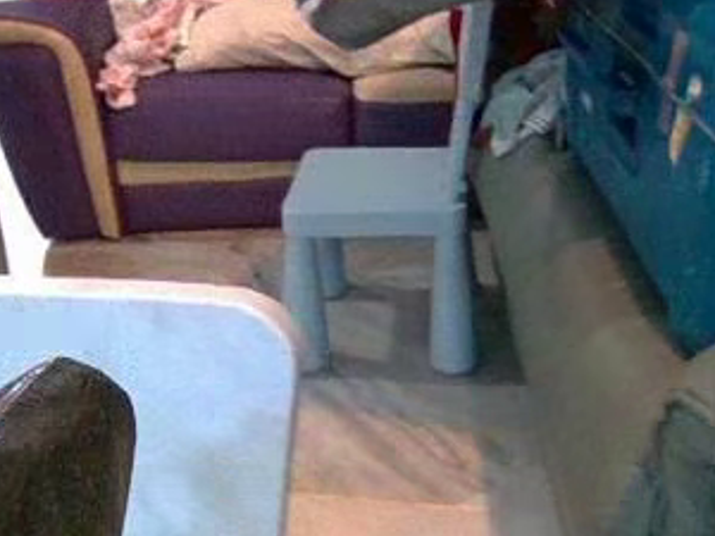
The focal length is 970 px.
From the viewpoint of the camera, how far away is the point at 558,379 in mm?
907

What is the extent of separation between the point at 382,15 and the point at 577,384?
1.251 ft

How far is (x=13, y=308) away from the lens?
0.504 metres

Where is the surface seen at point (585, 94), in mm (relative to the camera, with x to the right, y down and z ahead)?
(250, -188, 1075)

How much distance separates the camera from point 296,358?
506 millimetres

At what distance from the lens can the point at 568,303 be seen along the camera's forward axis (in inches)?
36.94

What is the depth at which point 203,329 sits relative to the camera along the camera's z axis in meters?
0.499

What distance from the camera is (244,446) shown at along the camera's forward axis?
0.512 meters

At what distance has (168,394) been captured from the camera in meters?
0.508

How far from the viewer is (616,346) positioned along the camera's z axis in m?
0.818

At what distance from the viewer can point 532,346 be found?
1031 mm

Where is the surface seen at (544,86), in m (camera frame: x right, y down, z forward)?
(0.251, -0.239, 1.311)

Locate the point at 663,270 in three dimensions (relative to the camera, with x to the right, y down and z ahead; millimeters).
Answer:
(251, 3, 793)
